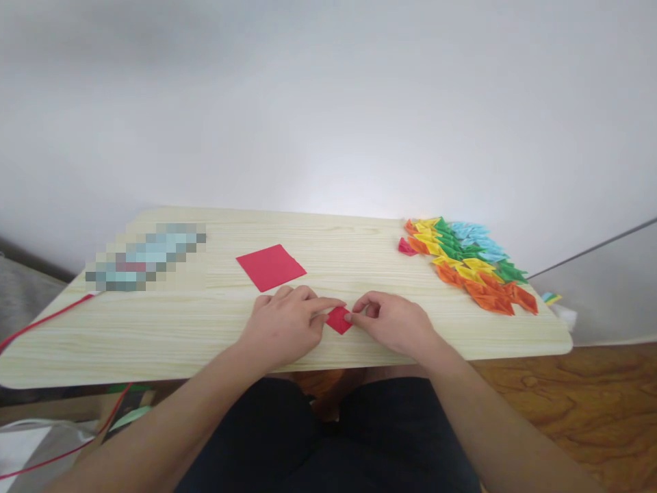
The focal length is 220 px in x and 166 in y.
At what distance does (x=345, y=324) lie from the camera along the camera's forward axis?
327 millimetres

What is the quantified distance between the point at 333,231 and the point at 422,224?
224 millimetres

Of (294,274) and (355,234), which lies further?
(355,234)

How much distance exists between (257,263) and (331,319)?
0.584 ft

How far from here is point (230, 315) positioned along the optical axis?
34.5 centimetres

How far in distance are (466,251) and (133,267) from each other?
617 mm

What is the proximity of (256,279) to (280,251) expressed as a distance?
84mm

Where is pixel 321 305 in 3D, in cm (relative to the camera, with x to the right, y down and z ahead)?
(-0.8, 10.9, 30.2)

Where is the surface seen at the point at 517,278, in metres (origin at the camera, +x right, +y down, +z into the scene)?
(0.395, 0.089, 0.419)

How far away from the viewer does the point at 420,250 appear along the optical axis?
455 millimetres

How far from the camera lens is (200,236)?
41.4cm

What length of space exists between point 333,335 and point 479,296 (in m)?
0.285

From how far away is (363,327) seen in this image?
290mm

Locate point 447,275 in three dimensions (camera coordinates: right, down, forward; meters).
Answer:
(0.237, 0.075, 0.408)

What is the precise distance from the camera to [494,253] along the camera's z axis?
0.468 metres

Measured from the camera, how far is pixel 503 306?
0.365 meters

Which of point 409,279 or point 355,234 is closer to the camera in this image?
point 409,279

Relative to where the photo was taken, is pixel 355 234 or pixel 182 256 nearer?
pixel 182 256

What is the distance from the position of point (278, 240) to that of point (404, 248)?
0.263 m

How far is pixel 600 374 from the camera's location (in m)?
0.938

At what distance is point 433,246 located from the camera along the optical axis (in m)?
0.458
